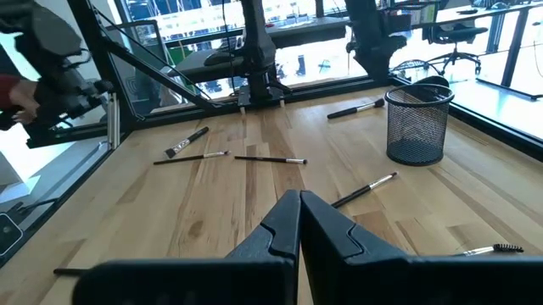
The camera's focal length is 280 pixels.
What is the distance between the spot at pixel (483, 169) and the spot at pixel (280, 145), measured point to point in centimetres? 32 centimeters.
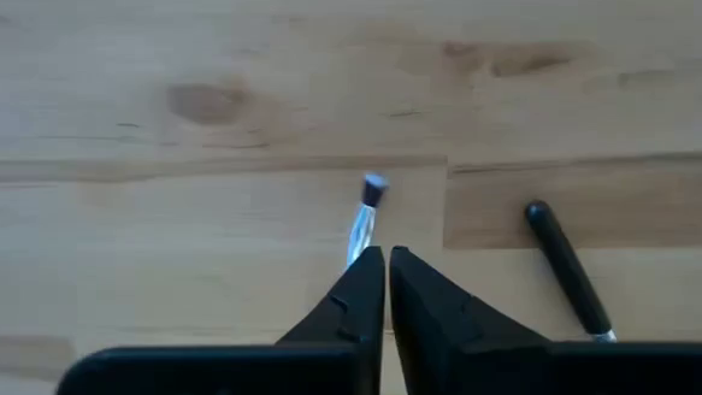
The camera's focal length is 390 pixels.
What is the distance between the spot at pixel (251, 246) and the silver-collared brush seen at (365, 218), measured point to point in centimetres? 5 centimeters.
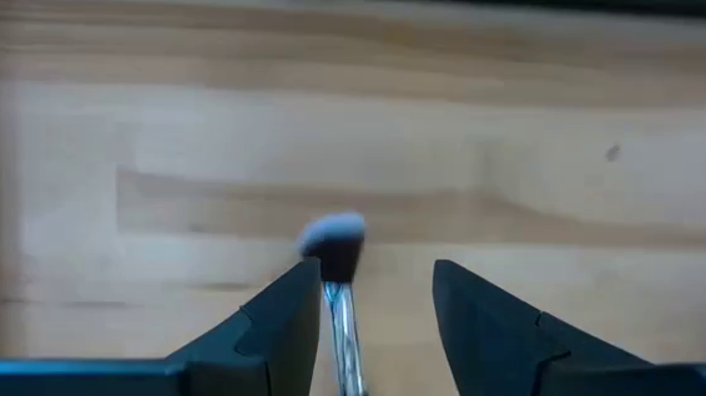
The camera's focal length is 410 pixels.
What is the distance between the spot at pixel (665, 292) and the spot at pixel (162, 90), measured point to point in centimetres? 22 centimeters.
